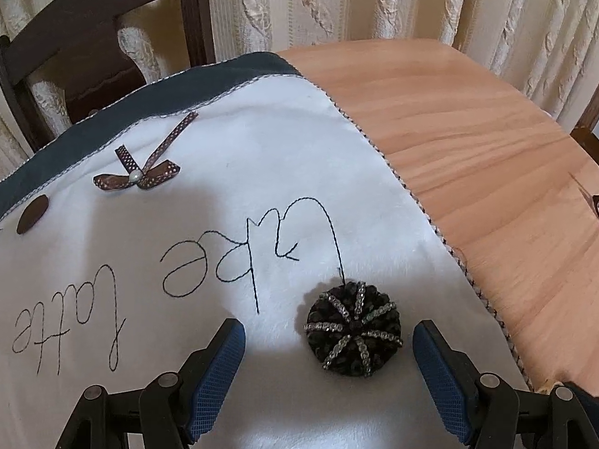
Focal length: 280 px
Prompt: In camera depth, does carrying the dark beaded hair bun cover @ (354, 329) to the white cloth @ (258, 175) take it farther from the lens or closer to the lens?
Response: farther

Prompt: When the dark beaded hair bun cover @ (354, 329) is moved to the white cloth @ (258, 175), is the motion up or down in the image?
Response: up

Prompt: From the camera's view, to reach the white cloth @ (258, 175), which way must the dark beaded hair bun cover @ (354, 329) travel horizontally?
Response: left

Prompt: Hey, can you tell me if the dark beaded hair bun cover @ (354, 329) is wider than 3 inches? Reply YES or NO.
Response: NO

